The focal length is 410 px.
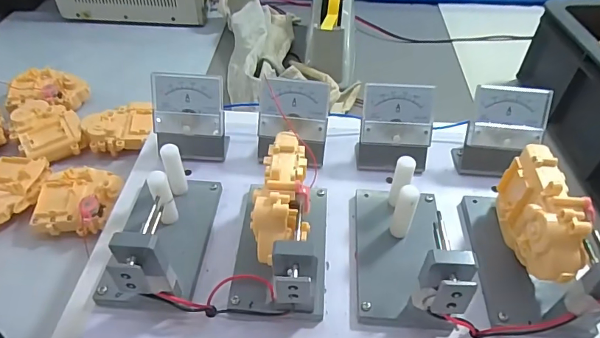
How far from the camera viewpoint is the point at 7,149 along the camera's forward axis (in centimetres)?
50.3

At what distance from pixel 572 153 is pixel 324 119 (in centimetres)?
33.1

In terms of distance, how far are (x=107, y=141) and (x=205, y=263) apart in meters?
0.245

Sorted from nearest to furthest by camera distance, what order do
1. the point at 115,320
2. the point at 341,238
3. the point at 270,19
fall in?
the point at 115,320, the point at 341,238, the point at 270,19

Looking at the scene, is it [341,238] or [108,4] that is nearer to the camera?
[341,238]

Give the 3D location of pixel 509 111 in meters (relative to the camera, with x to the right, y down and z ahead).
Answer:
(0.190, -0.053, 0.375)

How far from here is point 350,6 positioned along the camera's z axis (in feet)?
2.099

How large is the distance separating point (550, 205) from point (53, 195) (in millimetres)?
446

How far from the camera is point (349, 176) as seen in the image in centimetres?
39.8

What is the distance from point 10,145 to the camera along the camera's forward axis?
50.5cm

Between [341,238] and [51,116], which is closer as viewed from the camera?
[341,238]

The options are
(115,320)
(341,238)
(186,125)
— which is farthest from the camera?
(186,125)

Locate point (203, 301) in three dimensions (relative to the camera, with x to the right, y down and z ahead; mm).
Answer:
(-71, 98, 305)

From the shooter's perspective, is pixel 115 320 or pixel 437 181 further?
pixel 437 181

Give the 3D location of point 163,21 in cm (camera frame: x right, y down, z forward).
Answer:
(-24.7, -26.6, 74.7)

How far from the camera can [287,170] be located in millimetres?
294

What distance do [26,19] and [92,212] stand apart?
1.907 feet

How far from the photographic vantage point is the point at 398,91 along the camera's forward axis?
0.377 meters

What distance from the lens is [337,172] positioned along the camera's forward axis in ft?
1.315

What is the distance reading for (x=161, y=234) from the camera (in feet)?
1.094

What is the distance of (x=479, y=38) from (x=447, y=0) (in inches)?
6.18

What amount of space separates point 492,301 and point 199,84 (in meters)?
0.300

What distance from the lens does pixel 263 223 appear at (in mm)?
268
